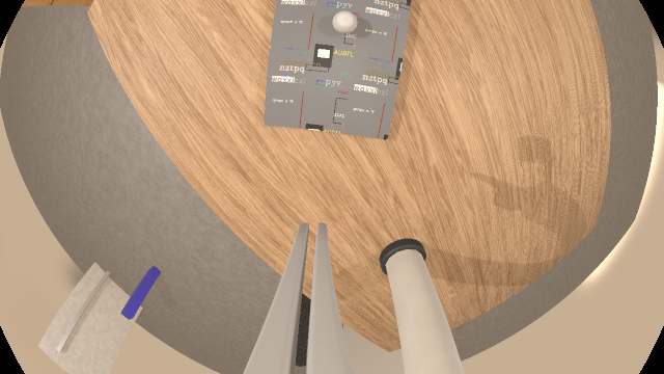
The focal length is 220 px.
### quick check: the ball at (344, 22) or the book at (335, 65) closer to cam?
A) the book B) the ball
B

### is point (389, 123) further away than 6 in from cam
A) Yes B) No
A

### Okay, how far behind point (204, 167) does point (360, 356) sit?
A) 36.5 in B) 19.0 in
A

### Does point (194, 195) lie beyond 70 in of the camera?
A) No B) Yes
A

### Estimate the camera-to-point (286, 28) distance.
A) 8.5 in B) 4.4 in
A

